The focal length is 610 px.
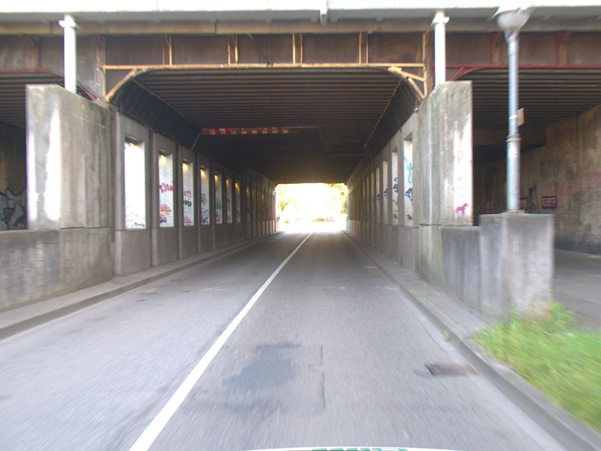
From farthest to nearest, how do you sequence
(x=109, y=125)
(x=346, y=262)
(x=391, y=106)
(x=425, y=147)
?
(x=346, y=262)
(x=391, y=106)
(x=109, y=125)
(x=425, y=147)

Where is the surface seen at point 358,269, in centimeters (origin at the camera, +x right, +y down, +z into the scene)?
(173, 124, 1801)

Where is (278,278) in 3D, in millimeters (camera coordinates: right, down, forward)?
(-547, 1253, 15095)

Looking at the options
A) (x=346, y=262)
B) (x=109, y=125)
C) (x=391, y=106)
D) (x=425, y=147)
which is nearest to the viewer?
(x=425, y=147)

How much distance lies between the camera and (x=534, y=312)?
725 centimetres

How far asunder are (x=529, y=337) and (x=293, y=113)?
15795 mm

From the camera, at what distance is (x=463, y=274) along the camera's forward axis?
975 cm

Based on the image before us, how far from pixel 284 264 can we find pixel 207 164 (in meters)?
8.33

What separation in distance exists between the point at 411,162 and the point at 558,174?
8264 millimetres

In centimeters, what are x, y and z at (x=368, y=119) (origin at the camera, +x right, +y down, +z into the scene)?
(246, -367, 2189)

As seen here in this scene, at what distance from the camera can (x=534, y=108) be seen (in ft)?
64.2

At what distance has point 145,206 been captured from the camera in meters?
17.1

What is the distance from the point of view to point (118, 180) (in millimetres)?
15037

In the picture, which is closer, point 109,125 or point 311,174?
point 109,125

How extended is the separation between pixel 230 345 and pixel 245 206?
102 feet

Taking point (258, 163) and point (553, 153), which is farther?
point (258, 163)

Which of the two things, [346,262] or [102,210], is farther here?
[346,262]

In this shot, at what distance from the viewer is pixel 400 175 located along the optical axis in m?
17.9

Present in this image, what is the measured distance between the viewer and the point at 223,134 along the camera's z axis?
2353 cm

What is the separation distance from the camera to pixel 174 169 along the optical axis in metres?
20.3

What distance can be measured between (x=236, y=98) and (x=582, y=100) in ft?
34.9

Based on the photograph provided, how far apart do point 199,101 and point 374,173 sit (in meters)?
11.1

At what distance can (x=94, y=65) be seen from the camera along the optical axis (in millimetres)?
14676
